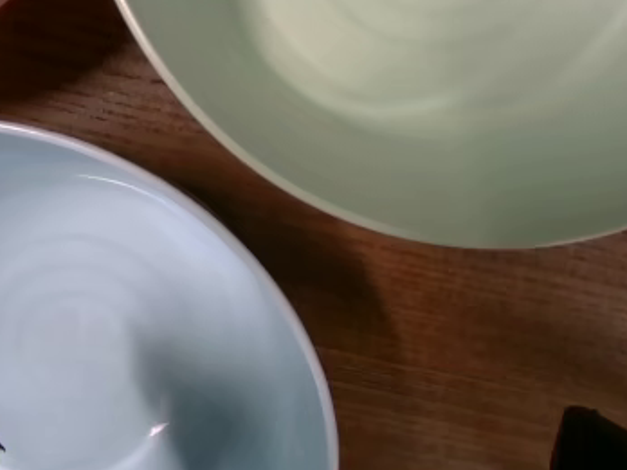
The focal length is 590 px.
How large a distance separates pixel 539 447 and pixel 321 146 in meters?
0.102

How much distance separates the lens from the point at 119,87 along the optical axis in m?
0.128

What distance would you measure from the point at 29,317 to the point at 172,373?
0.125ft

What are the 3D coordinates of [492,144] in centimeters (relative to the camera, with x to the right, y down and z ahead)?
(3.7, -1.9, 12.4)

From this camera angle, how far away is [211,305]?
5.56 inches

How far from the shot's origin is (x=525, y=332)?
5.77 inches

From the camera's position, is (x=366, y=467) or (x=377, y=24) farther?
(x=366, y=467)

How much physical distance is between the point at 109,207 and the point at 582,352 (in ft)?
0.395

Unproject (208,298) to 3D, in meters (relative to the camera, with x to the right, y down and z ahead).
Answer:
(-0.026, 0.015, 0.141)

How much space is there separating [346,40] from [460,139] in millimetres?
33

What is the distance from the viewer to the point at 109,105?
0.422ft

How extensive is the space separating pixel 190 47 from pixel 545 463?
0.448 feet

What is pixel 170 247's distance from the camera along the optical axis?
0.137 m

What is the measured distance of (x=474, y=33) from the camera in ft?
0.416

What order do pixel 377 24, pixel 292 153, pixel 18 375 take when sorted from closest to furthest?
1. pixel 292 153
2. pixel 377 24
3. pixel 18 375

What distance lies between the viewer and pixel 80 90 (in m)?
0.127

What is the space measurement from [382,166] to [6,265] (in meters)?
0.093

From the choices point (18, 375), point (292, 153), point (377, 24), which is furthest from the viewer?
point (18, 375)

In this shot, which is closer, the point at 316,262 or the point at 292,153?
the point at 292,153

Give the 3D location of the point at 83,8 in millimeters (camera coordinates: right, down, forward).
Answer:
(-50, -49, 123)

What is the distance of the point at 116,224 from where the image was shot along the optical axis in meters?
0.135

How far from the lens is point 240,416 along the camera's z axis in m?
0.146
